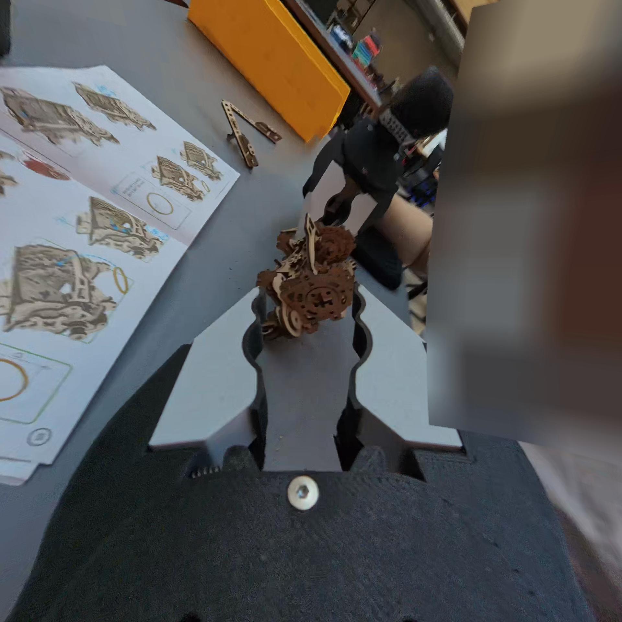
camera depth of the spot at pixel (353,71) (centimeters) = 147.2
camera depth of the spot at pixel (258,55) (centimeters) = 44.6
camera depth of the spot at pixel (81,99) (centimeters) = 19.8
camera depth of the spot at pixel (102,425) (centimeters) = 12.1
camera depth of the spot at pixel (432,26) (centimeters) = 499.9
